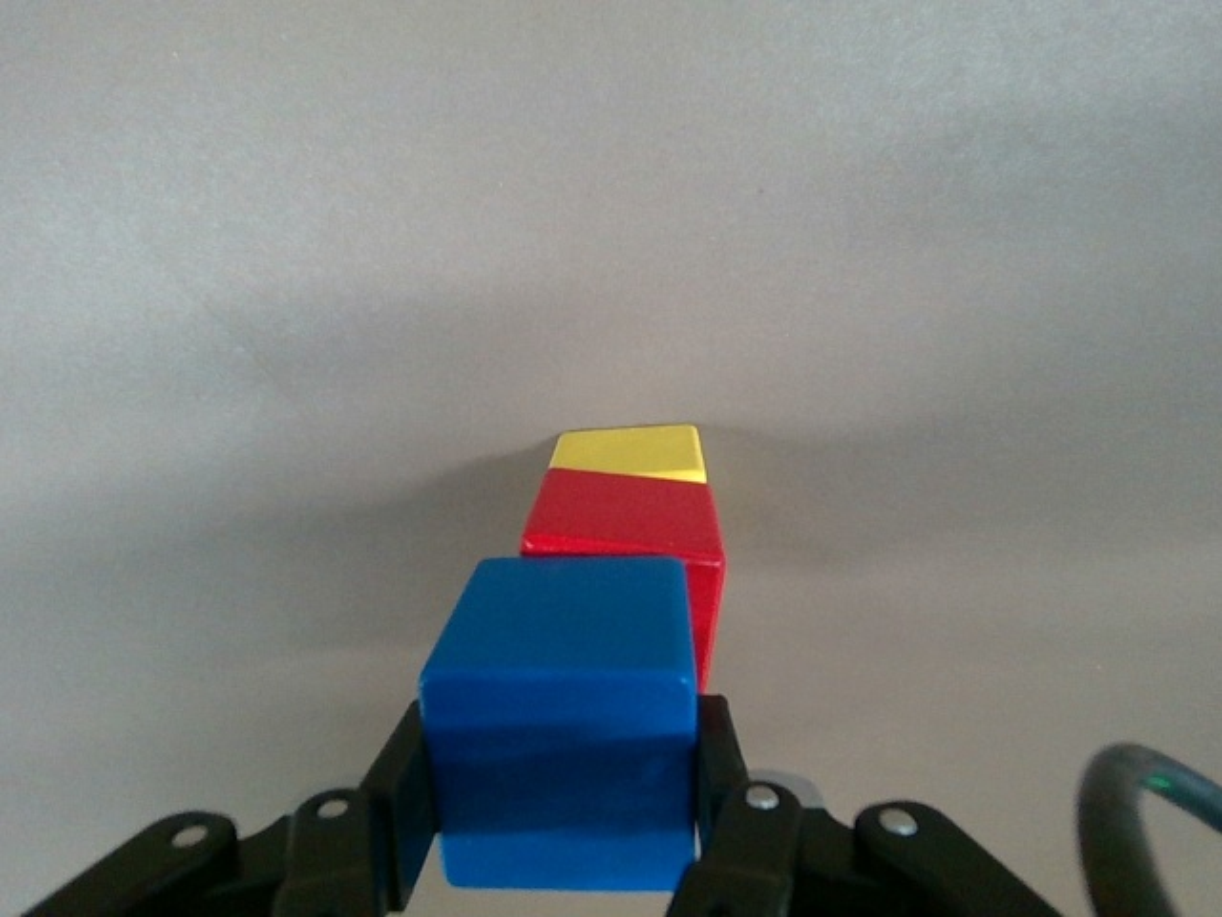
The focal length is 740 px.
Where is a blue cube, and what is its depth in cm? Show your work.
Pixel: (558, 736)
Edges: (424, 723), (695, 723)
Span in pixels = 695 - 424 = 271 px
Actual span ≈ 4.9 cm
Distance from the camera = focal length × actual span / span in pixels = 740 × 4.9 / 271 = 13.4 cm
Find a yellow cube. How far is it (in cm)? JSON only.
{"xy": [632, 453], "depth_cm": 24.3}
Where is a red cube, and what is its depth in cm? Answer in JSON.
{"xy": [625, 551], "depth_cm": 17.8}
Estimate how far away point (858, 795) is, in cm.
31.8
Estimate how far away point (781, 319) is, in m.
0.251
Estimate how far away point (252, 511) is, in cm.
28.4
